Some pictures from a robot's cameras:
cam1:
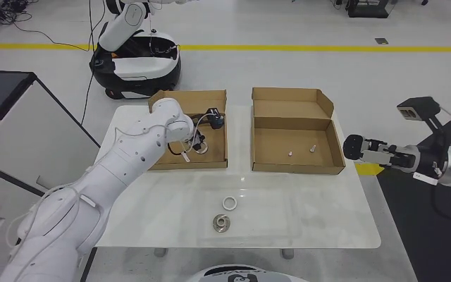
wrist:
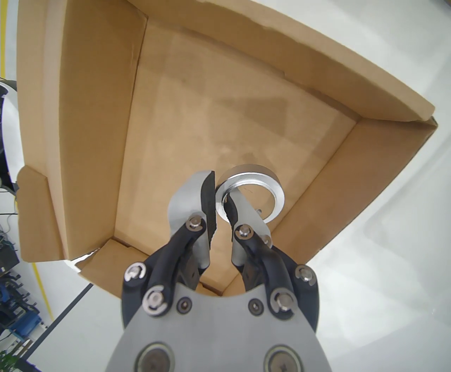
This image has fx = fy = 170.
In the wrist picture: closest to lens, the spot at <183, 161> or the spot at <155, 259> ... spot at <155, 259>
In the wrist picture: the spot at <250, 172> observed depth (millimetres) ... 109
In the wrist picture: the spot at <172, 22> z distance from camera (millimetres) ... 131
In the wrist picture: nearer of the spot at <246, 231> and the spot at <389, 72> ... spot at <246, 231>
